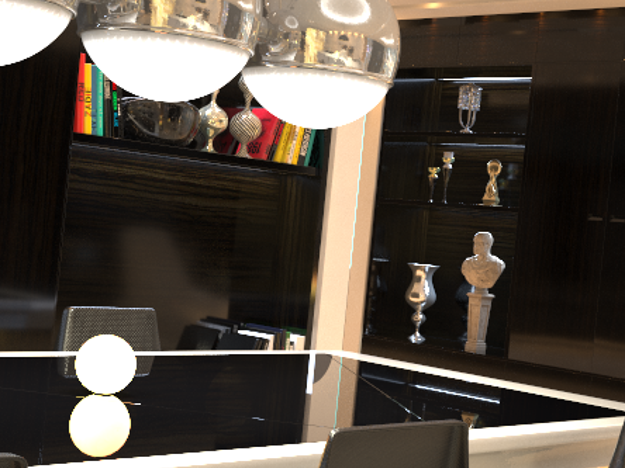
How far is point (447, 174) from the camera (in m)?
8.56
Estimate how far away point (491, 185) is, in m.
8.28
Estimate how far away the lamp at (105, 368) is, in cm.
264.3
